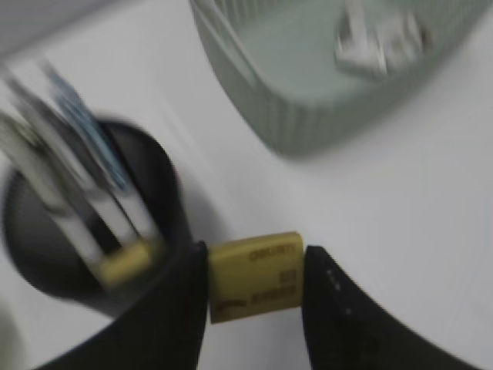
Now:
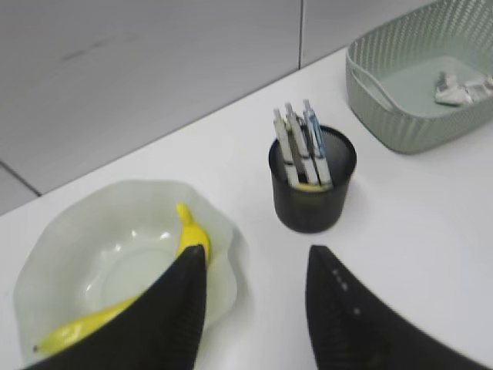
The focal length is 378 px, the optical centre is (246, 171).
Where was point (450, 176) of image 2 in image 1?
[352, 185]
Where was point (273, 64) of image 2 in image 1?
out of view
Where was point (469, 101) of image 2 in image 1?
[382, 69]
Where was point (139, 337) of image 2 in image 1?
on the gripper
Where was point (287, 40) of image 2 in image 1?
out of view
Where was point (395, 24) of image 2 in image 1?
out of view
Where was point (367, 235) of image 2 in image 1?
hidden
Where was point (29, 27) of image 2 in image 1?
out of view
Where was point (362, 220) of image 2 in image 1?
hidden
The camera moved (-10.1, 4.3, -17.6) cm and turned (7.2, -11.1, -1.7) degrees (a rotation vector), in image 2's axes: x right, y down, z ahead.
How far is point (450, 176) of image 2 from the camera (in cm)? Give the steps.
Same point in image 1: (352, 185)
Lens distortion: small
With the camera's turn undone = (352, 185) rotated by (-7.2, 11.1, 1.7) degrees = (438, 241)
Shift in y = 241 − 176 = 65 px
Pixels from centre = 241 − 171 = 70 px
Depth = (focal length × move down − pixels from centre × move ahead) ÷ shift = (378 × 4.3 − 70 × (-17.6)) ÷ 65 = (1625.4 − (-1232)) ÷ 65 = 2857.4 ÷ 65 = 44.0 cm
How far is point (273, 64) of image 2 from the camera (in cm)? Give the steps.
Same point in image 1: out of view, so can't triangulate
Estimated depth ≈ 51.9 cm
